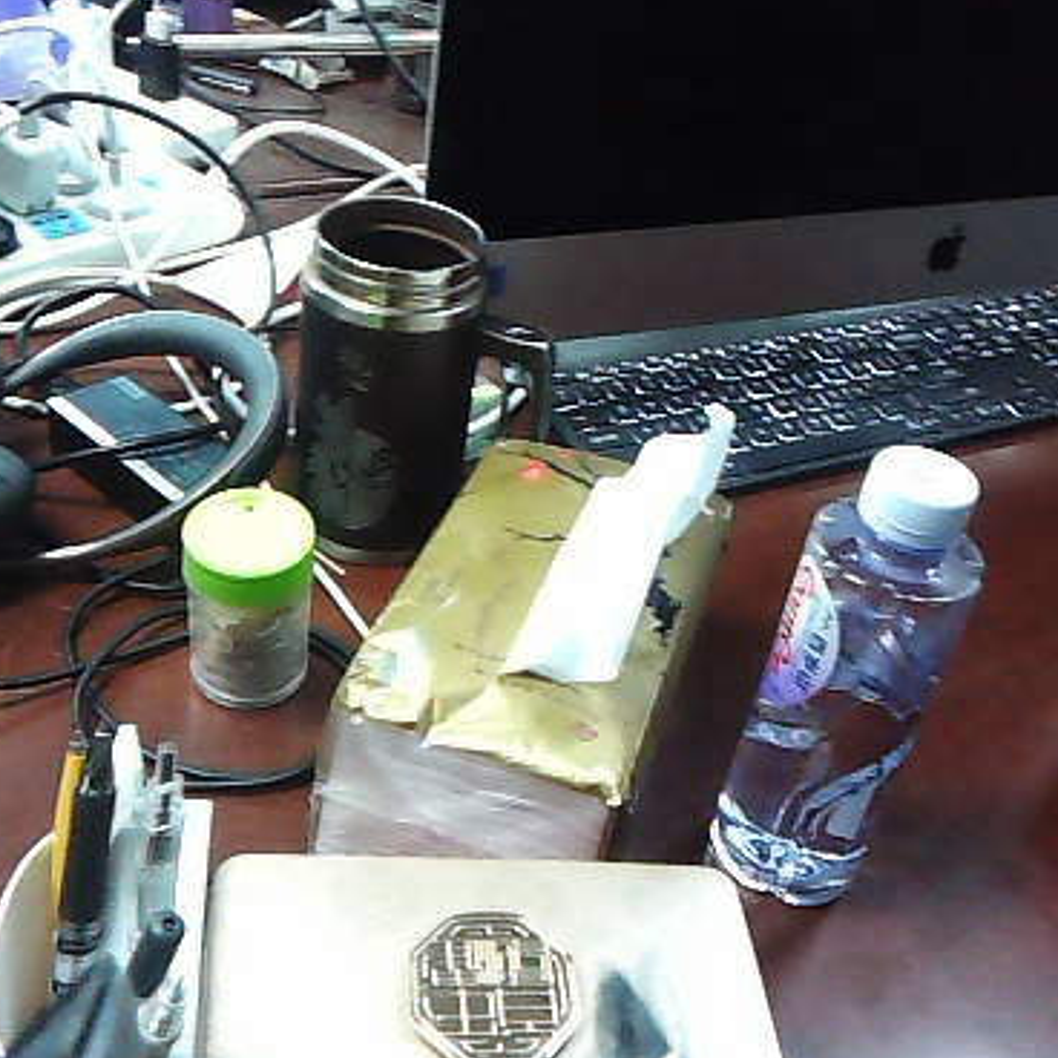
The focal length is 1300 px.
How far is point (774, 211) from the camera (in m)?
0.687
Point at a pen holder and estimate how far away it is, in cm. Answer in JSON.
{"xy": [12, 953], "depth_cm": 32.8}
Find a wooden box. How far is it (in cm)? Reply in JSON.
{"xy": [490, 1007], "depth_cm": 33.3}
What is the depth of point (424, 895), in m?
0.364
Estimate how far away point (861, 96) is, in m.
0.667
